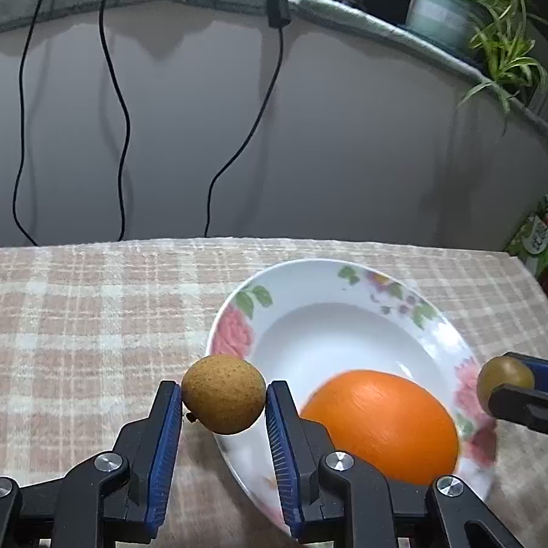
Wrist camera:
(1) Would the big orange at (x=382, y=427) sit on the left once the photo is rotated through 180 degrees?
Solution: yes
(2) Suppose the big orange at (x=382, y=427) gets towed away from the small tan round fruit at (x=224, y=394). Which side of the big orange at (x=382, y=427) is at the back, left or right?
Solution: left
